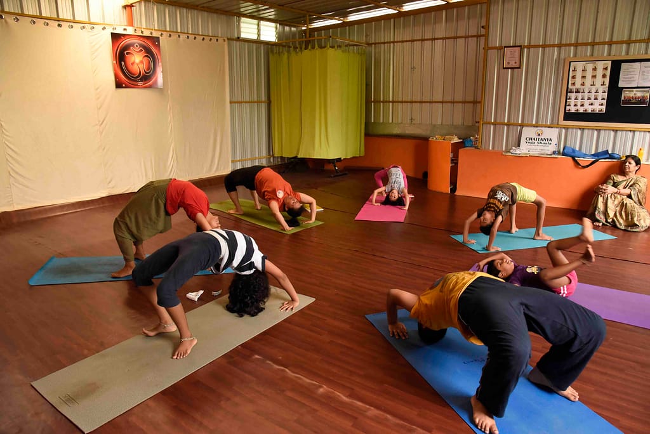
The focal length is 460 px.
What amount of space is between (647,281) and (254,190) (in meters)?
4.83

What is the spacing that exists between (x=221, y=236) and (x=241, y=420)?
1.28 meters

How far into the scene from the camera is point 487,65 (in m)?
7.86

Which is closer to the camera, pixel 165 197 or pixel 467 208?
pixel 165 197

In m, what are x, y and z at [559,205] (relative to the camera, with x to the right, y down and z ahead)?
(3.79, -0.18, 7.40)

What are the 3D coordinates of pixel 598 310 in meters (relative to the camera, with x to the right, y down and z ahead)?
(2.32, 0.79, 3.89)

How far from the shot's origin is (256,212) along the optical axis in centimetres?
712

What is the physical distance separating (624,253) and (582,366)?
3.30 m

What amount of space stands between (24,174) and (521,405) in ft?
23.1

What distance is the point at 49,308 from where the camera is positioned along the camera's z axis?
13.2ft

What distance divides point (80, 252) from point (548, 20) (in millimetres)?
7569

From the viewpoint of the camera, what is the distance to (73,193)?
23.9 feet

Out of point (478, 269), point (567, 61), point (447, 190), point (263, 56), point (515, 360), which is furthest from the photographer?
point (263, 56)

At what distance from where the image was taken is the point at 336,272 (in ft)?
15.7

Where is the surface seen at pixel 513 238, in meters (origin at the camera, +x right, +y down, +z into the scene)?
(2.41, 0.27, 5.86)

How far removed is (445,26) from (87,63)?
6551 mm

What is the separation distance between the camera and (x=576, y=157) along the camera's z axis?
715 cm

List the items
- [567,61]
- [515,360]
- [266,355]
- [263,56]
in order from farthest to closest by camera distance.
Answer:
[263,56] → [567,61] → [266,355] → [515,360]

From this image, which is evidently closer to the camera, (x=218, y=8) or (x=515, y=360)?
(x=515, y=360)

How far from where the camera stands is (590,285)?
4.40m

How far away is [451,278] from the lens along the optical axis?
9.37 feet

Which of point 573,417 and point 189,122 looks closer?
point 573,417

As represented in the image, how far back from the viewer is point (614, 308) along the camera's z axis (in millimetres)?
3953
